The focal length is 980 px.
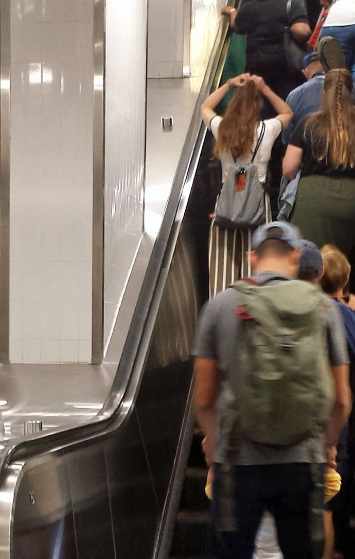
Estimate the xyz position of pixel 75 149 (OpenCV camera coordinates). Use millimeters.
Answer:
(-551, -701, 5387)

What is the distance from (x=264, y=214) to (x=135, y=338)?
4.21 feet

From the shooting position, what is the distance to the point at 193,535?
5094 mm

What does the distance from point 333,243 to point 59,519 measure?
2522 mm

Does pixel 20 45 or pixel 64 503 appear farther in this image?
pixel 20 45

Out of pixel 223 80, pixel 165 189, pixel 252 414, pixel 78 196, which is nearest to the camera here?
pixel 252 414

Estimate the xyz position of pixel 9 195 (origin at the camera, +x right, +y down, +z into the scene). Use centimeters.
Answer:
(-91, -45, 541)

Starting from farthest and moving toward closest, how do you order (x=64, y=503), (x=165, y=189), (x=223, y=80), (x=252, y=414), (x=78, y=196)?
(x=223, y=80) > (x=165, y=189) > (x=78, y=196) > (x=64, y=503) > (x=252, y=414)

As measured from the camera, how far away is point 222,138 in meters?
5.86

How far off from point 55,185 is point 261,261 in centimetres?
240

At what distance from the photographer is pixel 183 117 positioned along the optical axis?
7.32m

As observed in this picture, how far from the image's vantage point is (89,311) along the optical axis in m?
5.29

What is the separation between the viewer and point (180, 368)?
19.7 ft

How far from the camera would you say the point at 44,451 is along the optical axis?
133 inches

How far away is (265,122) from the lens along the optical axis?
5873 mm

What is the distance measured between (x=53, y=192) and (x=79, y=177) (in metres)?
0.16

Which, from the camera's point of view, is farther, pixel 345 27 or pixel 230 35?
pixel 230 35

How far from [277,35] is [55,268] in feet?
9.91

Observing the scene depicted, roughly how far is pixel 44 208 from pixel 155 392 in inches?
45.9

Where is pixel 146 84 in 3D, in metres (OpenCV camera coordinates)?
(-0.20, -1.29, 6.58)

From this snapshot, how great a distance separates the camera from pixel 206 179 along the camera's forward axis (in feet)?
23.9

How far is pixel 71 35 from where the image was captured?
17.8ft

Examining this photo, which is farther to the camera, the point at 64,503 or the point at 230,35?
the point at 230,35
